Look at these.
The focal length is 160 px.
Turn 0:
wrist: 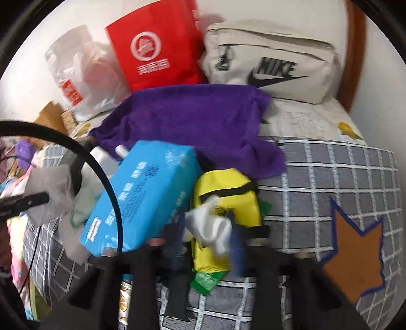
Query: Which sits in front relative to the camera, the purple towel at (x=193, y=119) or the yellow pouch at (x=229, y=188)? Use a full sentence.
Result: Measured from the camera, the closer of the purple towel at (x=193, y=119) and the yellow pouch at (x=229, y=188) is the yellow pouch.
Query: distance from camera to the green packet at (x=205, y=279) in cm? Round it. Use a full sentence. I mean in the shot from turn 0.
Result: The range from the camera to the green packet at (x=205, y=279) is 13 cm.
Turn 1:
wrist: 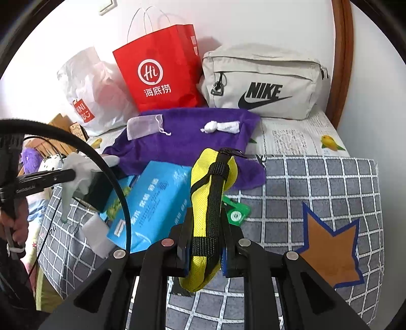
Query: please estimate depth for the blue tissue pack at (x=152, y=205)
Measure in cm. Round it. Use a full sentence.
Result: From the look of it, the blue tissue pack at (x=152, y=205) is 20 cm from the camera.
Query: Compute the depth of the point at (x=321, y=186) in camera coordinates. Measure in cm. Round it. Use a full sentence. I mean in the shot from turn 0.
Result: From the look of it, the point at (x=321, y=186) is 17 cm from the camera.
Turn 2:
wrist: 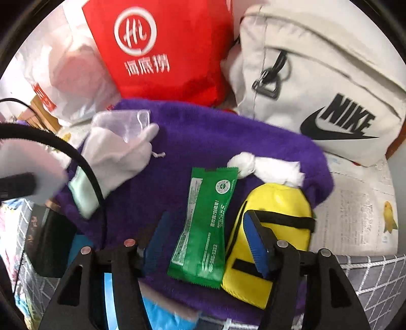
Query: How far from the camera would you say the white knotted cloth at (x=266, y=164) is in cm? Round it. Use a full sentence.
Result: The depth at the white knotted cloth at (x=266, y=164) is 16 cm.
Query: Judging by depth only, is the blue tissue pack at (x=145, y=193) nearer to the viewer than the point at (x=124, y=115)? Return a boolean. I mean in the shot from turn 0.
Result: true
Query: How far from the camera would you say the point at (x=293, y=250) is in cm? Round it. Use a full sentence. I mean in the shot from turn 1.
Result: In camera coordinates, the point at (x=293, y=250) has a depth of 18 cm.
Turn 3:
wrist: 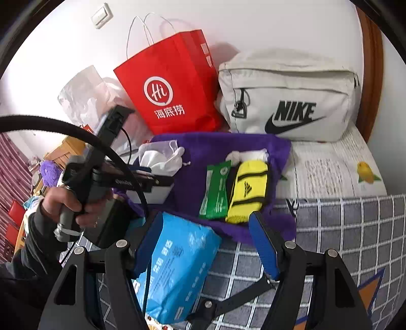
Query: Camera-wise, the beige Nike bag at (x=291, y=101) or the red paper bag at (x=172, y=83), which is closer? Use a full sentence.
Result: Looking at the beige Nike bag at (x=291, y=101) and the red paper bag at (x=172, y=83), what sits nearer the lens is the beige Nike bag.
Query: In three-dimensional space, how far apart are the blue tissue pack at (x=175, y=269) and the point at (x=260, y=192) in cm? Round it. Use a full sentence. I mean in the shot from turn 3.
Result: Going straight from the blue tissue pack at (x=175, y=269) to the point at (x=260, y=192) covers 15 cm.
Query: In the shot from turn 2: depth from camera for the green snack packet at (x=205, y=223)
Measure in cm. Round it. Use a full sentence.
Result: The camera sees the green snack packet at (x=205, y=223) at a depth of 15 cm.
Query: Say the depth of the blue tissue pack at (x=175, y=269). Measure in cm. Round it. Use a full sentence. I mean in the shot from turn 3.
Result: From the look of it, the blue tissue pack at (x=175, y=269) is 17 cm from the camera.
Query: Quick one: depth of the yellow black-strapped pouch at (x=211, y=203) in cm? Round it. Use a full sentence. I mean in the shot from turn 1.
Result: From the look of it, the yellow black-strapped pouch at (x=211, y=203) is 10 cm from the camera.
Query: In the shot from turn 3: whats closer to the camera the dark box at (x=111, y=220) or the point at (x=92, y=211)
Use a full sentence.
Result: Of the dark box at (x=111, y=220) and the point at (x=92, y=211), nearest the camera position is the point at (x=92, y=211).
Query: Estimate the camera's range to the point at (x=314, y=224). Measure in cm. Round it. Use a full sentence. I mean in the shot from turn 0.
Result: The distance from the camera to the point at (x=314, y=224) comes out to 15 cm.
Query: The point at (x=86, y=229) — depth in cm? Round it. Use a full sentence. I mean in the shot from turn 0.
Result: The z-distance from the camera to the point at (x=86, y=229) is 12 cm.
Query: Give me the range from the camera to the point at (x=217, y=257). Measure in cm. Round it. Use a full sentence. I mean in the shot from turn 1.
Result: The camera is separated from the point at (x=217, y=257) by 8 cm.
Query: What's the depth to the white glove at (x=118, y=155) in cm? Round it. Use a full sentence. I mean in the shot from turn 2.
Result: The white glove at (x=118, y=155) is at a depth of 16 cm.
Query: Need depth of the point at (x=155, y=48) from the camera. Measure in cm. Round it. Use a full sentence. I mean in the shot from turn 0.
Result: Looking through the camera, the point at (x=155, y=48) is about 28 cm away.
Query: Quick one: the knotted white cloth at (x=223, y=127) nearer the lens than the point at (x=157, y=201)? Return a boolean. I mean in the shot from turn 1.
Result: false
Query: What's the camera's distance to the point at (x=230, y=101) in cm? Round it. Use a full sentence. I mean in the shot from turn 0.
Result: The point at (x=230, y=101) is at a depth of 29 cm.
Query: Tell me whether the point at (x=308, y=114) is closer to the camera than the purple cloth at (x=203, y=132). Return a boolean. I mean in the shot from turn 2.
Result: true
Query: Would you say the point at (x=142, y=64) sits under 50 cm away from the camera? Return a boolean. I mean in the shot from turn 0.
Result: true
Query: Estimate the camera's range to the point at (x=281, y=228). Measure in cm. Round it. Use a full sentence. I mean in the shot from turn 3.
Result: The photo places the point at (x=281, y=228) at a depth of 19 cm.
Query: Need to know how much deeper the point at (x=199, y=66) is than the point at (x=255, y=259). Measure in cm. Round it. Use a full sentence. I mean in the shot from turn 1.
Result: Subtracting the depth of the point at (x=255, y=259) from that of the point at (x=199, y=66) gives 33 cm.
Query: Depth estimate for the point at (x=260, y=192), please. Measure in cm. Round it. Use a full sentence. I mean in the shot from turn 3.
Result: Along the camera's viewing axis, the point at (x=260, y=192) is 21 cm out.
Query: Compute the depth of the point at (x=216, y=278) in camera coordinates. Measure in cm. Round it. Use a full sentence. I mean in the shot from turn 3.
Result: From the lens, the point at (x=216, y=278) is about 19 cm away.
